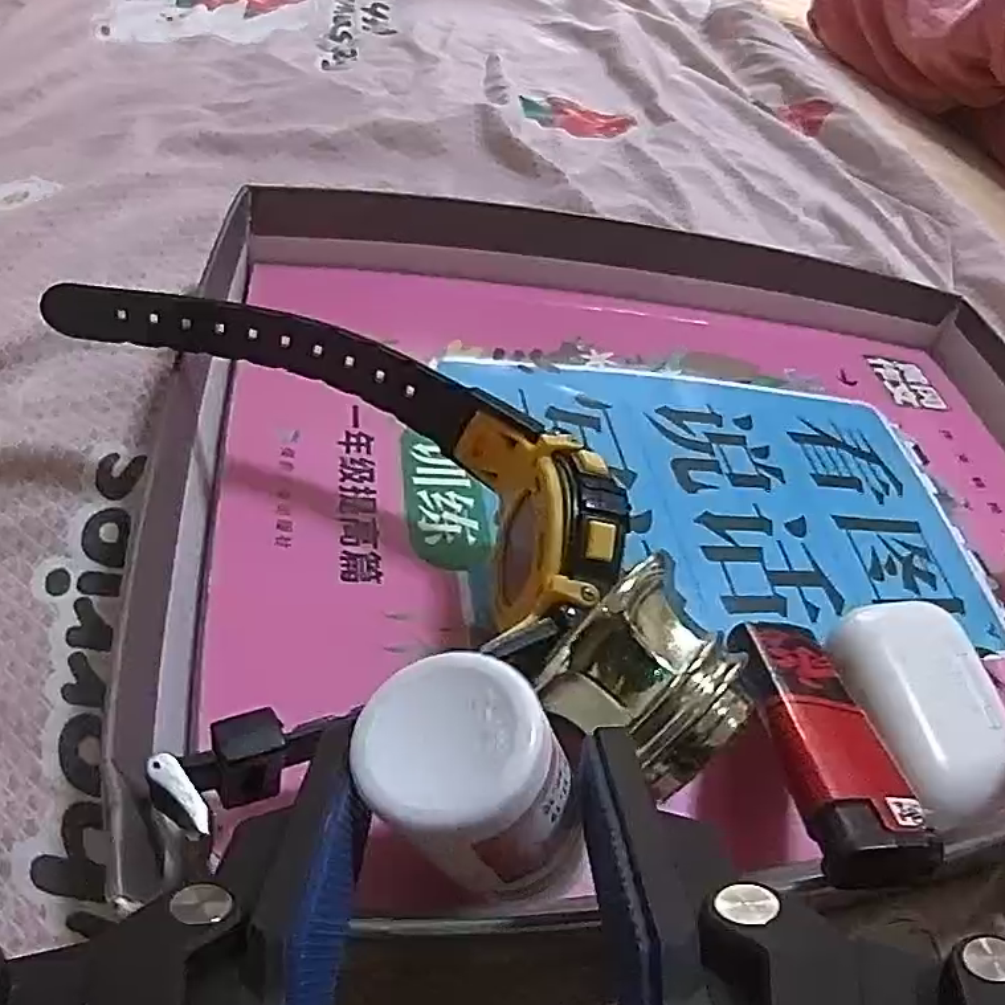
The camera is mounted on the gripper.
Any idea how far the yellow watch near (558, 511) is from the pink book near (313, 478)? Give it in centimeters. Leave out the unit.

7.4

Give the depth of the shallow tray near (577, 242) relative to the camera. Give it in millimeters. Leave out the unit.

275

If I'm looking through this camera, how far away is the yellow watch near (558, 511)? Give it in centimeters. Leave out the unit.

15.2

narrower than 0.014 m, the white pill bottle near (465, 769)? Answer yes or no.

no

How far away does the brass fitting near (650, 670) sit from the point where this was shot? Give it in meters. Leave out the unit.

0.136

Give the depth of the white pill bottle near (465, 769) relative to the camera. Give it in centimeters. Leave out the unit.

10.2

